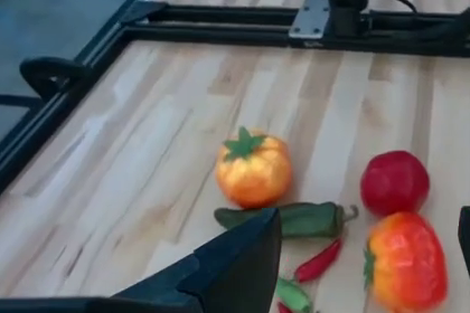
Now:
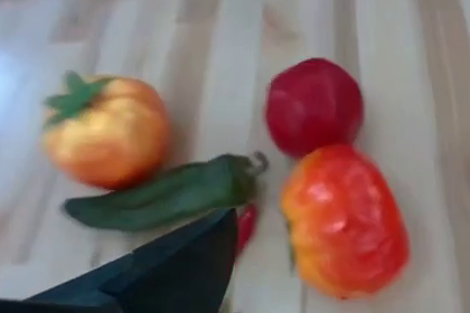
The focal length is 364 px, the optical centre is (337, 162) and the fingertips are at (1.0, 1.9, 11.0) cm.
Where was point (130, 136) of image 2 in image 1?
[272, 176]
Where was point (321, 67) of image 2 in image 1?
[406, 158]
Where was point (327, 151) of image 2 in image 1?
[405, 215]
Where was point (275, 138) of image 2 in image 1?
[364, 198]
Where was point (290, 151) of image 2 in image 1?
[374, 209]
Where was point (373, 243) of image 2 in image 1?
[426, 279]
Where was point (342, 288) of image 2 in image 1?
[402, 305]
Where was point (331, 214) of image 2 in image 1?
[404, 256]
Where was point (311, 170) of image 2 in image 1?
[394, 226]
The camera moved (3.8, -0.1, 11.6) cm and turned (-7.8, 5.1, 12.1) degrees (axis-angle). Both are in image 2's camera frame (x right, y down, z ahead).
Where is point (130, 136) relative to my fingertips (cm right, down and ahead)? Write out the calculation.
In image 1: (272, 176)
Lens distortion: small
Corrected for the turn = (272, 176) rotated by (7.8, -5.1, -12.1) degrees = (237, 144)
Shift in x = 237 − 130 = 107 px
Pixels from centre = 237 − 337 = -100 px
Depth = (focal length × move right − pixels from centre × move ahead) ÷ shift = (364 × 3.8 − (-100) × 11.6) ÷ 107 = (1383.2 − (-1160)) ÷ 107 = 2543.2 ÷ 107 = 23.8 cm
Right of the camera = (x − centre x) × depth ÷ focal length = (130 − 337) × 23.8 ÷ 364 = -13.5 cm
Down from the camera = (y − centre y) × depth ÷ focal length = (136 − 162) × 23.8 ÷ 364 = -1.7 cm
From the fingertips = (right, down, depth) − fingertips = (-13.5, -1.7, 23.8) − (1.0, 1.9, 11.0) = (-14.5, -3.6, 12.8) cm
Between the fingers? no
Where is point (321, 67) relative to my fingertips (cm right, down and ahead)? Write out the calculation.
In image 1: (406, 158)
Lens distortion: small
Corrected for the turn = (406, 158) rotated by (7.8, -5.1, -12.1) degrees = (366, 98)
Shift in x = 366 − 321 = 45 px
Pixels from centre = 366 − 337 = 29 px
Depth = (focal length × move right − pixels from centre × move ahead) ÷ shift = (364 × 3.8 − 29 × 11.6) ÷ 45 = (1383.2 − 336.4) ÷ 45 = 1046.8 ÷ 45 = 23.3 cm
Right of the camera = (x − centre x) × depth ÷ focal length = (321 − 337) × 23.3 ÷ 364 = -1.0 cm
Down from the camera = (y − centre y) × depth ÷ focal length = (67 − 162) × 23.3 ÷ 364 = -6.1 cm
From the fingertips = (right, down, depth) − fingertips = (-1.0, -6.1, 23.3) − (1.0, 1.9, 11.0) = (-2.0, -8.0, 12.3) cm
Between the fingers? no
